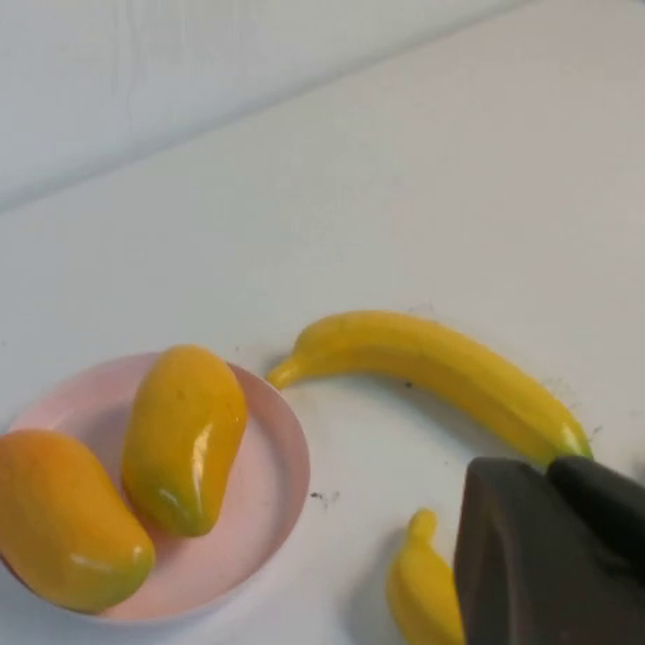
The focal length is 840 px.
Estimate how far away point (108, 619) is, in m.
0.414
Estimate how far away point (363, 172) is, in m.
0.675
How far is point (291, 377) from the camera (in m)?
0.520
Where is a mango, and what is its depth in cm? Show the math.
Pixel: (58, 518)
Edges: (1, 559), (111, 484)
Size in pixels = √((111 - 1)² + (559 - 484)²) = 133 px
Physical size ≈ 6.5 cm
Distance from the camera = focal length × physical size / size in pixels = 840 × 6.5 / 133 = 41.1 cm
